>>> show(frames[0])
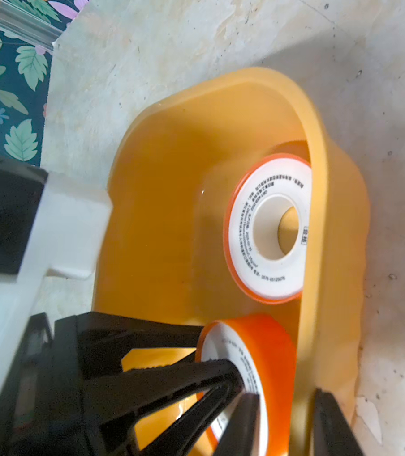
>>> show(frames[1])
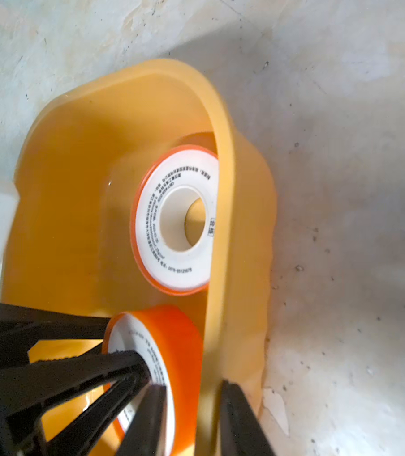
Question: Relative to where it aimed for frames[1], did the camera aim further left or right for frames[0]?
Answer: left

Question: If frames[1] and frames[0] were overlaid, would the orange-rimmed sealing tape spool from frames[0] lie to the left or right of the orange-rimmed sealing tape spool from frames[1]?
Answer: right

